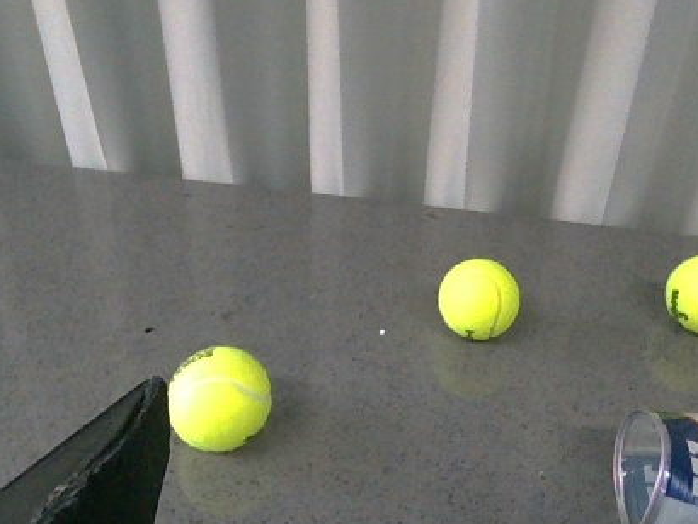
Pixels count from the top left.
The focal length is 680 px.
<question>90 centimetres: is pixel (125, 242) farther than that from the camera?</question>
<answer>nope</answer>
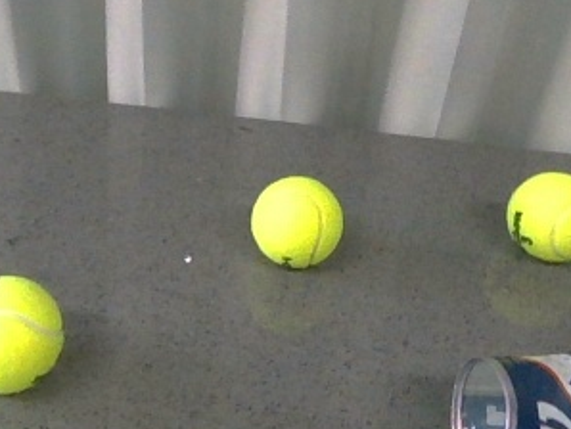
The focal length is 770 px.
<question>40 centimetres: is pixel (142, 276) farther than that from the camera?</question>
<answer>yep</answer>
